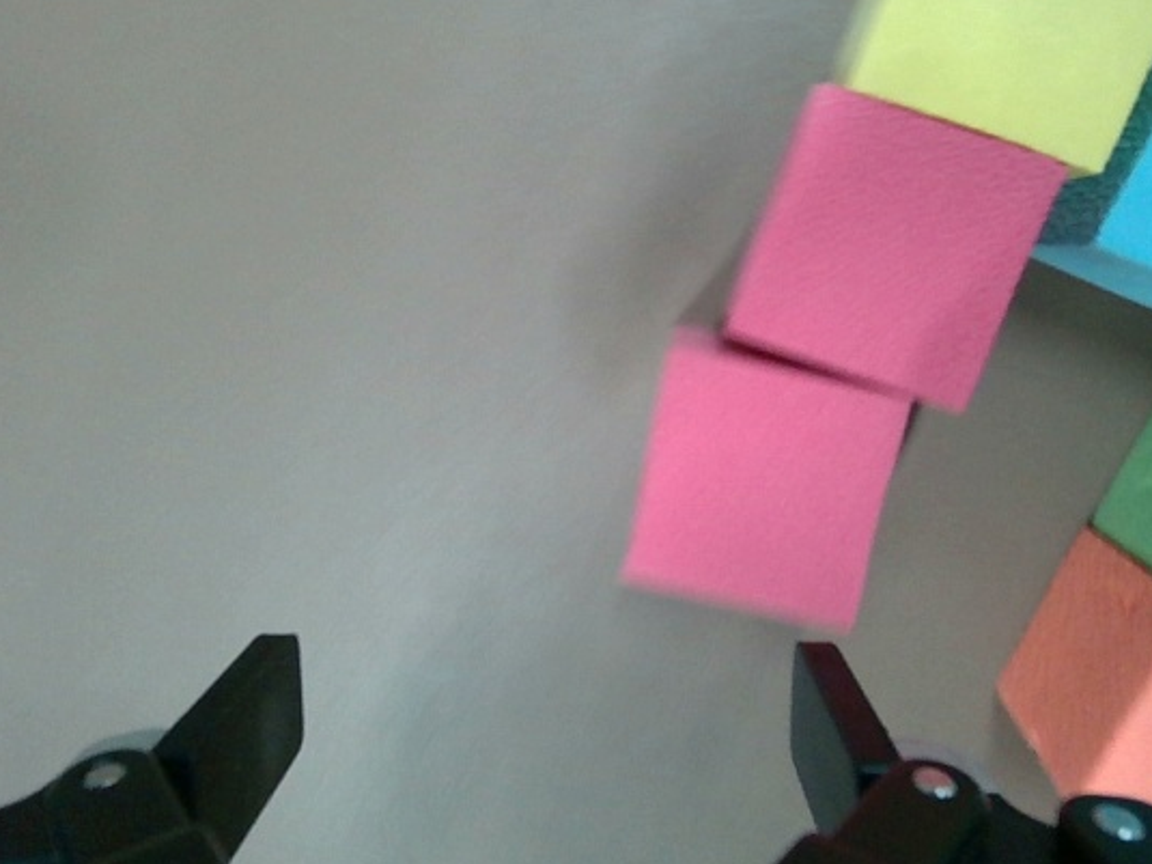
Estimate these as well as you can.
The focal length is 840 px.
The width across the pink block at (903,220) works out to 6 centimetres.
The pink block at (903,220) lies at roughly 19 centimetres from the camera.
